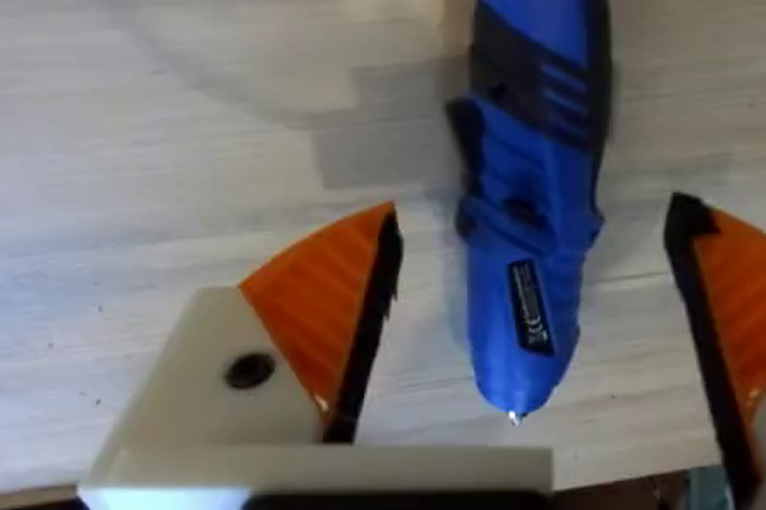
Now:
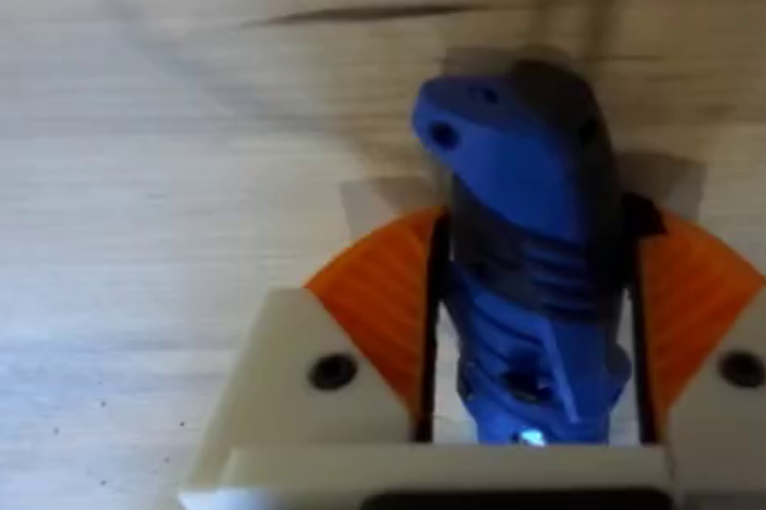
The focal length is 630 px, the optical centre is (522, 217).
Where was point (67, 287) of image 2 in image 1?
[68, 177]
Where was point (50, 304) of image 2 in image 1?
[50, 198]
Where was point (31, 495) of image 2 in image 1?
[22, 425]
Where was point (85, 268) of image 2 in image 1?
[86, 154]
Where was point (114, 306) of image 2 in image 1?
[114, 195]
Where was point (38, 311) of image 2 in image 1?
[37, 206]
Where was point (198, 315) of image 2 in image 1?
[197, 199]
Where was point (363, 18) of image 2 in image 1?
out of view
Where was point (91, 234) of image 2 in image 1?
[94, 116]
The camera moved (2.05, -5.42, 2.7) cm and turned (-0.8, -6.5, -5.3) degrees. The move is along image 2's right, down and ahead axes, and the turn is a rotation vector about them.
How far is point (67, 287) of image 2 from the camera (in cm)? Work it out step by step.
Match in image 1: (68, 177)
Lens distortion: small
Without the rotation = (68, 177) rotated by (0.8, 6.5, 5.3) degrees = (174, 135)
Disparity in y = 135 - 287 = -152 px
Pixels from centre = 135 - 217 = -82 px
Depth = (focal length · move down - pixels from centre · move ahead) / disparity = (630 · (-5.42) - (-82) · 2.7) / (-152) = (-3414.6 - (-221.4)) / (-152) = -3193.2 / (-152) = 21.0 cm
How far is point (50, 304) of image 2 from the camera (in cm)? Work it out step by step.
Match in image 1: (50, 198)
Lens distortion: small
Without the rotation = (50, 198) rotated by (0.8, 6.5, 5.3) degrees = (157, 154)
Disparity in y = 154 - 304 = -150 px
Pixels from centre = 154 - 217 = -63 px
Depth = (focal length · move down - pixels from centre · move ahead) / disparity = (630 · (-5.42) - (-63) · 2.7) / (-150) = (-3414.6 - (-170.1)) / (-150) = -3244.5 / (-150) = 21.6 cm
